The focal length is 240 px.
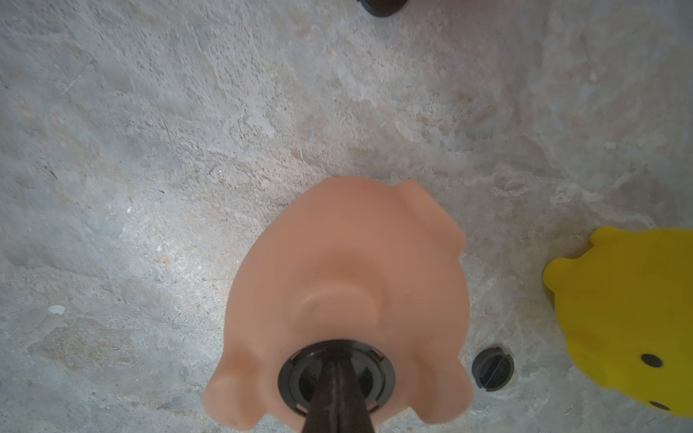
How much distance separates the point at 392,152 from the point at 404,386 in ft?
0.458

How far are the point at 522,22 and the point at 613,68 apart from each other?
0.288 ft

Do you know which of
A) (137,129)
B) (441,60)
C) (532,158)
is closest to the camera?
(137,129)

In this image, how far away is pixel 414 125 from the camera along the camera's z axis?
7.03 inches

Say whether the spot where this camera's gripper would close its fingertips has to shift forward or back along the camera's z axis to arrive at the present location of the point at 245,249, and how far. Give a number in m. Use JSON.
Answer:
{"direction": "forward", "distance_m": 0.078}

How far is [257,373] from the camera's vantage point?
92 mm

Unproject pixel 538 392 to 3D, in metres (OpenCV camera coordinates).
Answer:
(0.198, 0.148, 0.236)

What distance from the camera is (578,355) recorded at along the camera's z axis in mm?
171

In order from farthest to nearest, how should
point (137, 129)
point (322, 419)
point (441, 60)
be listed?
1. point (441, 60)
2. point (137, 129)
3. point (322, 419)

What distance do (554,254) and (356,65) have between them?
22.1 cm

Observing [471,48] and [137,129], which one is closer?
[137,129]

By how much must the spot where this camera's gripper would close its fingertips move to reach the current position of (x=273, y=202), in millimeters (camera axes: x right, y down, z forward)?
(-45, -68, 77)

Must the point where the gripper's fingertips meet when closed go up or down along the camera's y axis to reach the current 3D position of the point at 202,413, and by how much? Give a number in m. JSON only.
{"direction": "down", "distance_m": 0.083}

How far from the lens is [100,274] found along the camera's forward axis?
6.41 inches

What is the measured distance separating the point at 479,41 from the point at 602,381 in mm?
233

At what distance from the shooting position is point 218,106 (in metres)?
0.158

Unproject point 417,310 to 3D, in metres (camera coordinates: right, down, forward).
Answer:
(0.030, 0.028, 0.090)

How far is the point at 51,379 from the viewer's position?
16.9 cm

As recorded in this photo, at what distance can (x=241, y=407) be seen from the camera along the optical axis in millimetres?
90

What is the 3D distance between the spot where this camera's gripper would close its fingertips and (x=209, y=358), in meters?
0.135

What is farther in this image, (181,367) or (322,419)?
(181,367)

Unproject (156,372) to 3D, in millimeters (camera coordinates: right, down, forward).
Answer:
(-131, 98, 179)

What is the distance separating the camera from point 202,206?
6.53 inches

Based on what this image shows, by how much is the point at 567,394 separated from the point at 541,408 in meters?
0.030

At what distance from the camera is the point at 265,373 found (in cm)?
9.1

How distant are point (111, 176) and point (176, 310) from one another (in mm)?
92

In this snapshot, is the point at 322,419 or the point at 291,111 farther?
the point at 291,111
